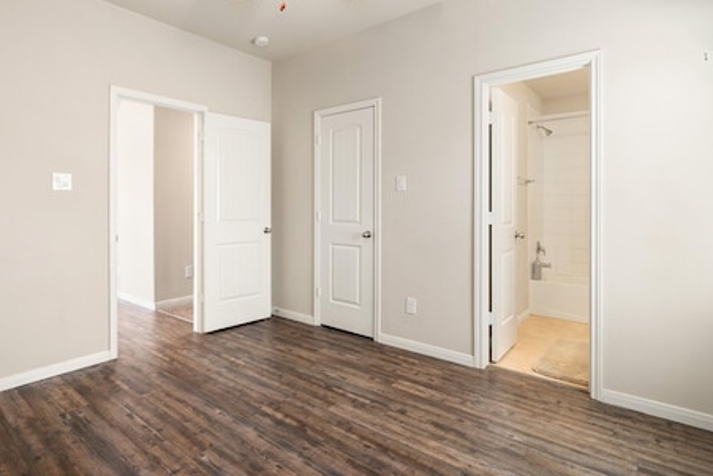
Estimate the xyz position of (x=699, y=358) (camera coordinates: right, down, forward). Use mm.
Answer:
(1813, 629, 2587)

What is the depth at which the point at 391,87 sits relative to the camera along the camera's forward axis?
11.5 feet

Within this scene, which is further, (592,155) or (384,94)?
(384,94)

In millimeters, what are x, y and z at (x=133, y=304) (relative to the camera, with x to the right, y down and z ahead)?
(-2704, 791, 4650)

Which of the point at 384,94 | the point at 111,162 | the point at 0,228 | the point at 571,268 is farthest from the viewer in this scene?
the point at 571,268

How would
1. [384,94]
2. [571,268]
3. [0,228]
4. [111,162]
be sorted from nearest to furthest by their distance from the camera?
1. [0,228]
2. [111,162]
3. [384,94]
4. [571,268]

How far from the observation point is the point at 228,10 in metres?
3.03

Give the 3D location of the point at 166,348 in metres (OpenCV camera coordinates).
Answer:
(-1.61, 0.92, 3.31)

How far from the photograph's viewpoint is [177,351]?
3.25 meters

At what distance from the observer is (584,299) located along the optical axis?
457 cm

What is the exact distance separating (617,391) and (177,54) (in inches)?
159

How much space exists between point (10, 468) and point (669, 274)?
3.52 metres

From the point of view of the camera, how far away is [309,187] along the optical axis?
4129 mm

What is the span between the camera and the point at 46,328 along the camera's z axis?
104 inches

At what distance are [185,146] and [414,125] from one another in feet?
9.30

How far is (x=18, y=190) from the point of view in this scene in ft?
7.94

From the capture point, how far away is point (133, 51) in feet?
9.81

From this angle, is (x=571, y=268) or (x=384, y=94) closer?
(x=384, y=94)

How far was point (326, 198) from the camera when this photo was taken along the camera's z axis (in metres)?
4.01

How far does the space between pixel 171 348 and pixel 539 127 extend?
4.62 m

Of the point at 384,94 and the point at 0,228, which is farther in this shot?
the point at 384,94

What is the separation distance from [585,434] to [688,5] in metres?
2.38

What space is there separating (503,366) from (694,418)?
104cm
